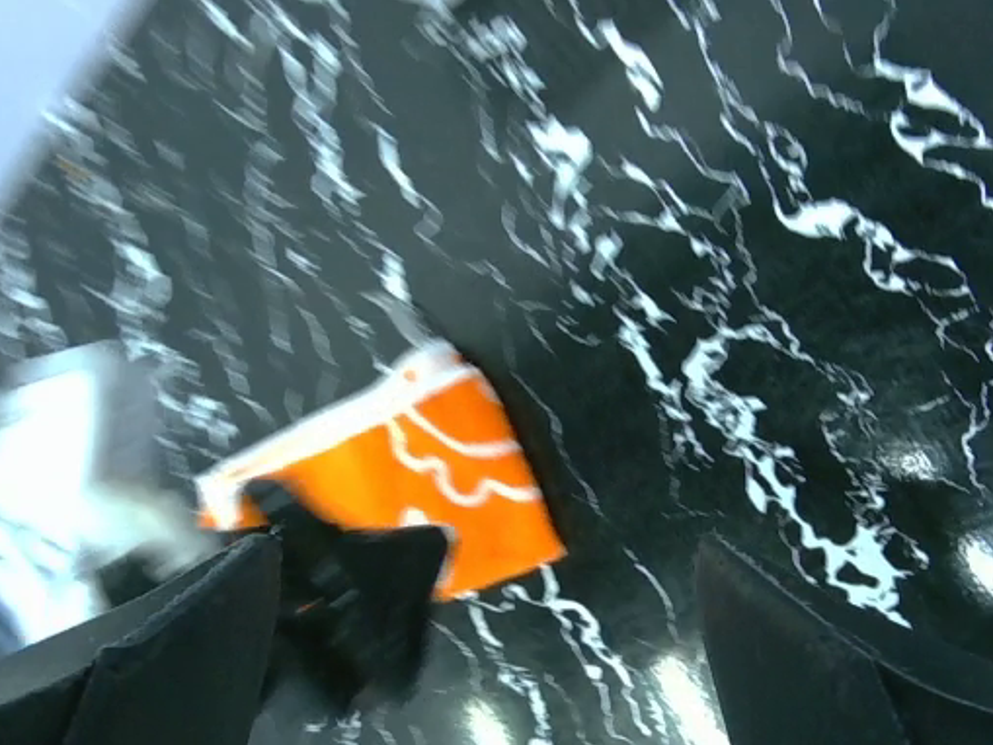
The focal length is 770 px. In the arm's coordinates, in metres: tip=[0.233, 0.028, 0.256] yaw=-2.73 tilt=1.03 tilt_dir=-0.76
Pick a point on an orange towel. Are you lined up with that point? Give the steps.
Orange towel: pixel (418, 449)
Going straight down, the gripper lands at: (774, 517)
Gap right in the picture ≈ -0.183 m
Gap up in the picture ≈ 0.036 m
Picture right, in the arm's axes = (cos(yaw), sin(yaw)) = (cos(-2.73), sin(-2.73)) = (-0.916, -0.400)
Picture up, in the arm's axes = (-sin(yaw), cos(yaw)) = (0.400, -0.916)
Move = gap right × picture right + gap up × picture up = -0.183 × (-0.916, -0.400) + 0.036 × (0.400, -0.916) = (0.182, 0.040) m
New position = tip + move = (0.233, 0.028) + (0.182, 0.040) = (0.415, 0.068) m
Distance to move = √(0.182² + 0.040²) = 0.186 m
Lined up (within 0.02 m)? 0.186 ≥ 0.02, so no
